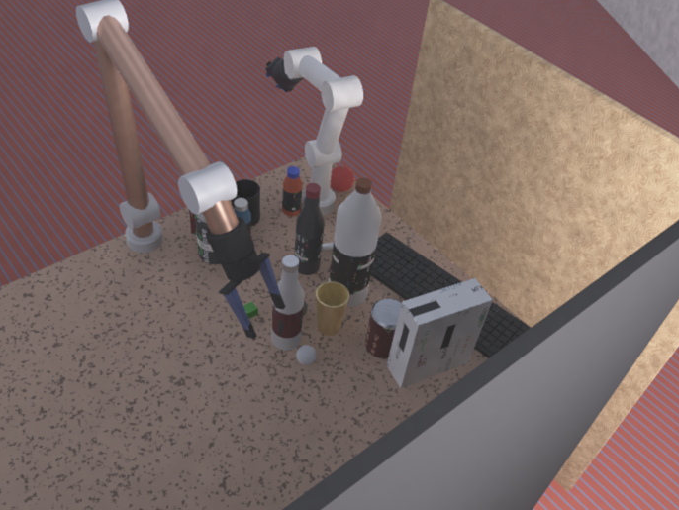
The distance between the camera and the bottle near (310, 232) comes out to 1.4 meters.
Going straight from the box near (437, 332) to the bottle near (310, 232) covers 0.4 meters.
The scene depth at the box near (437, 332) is 1.3 meters.
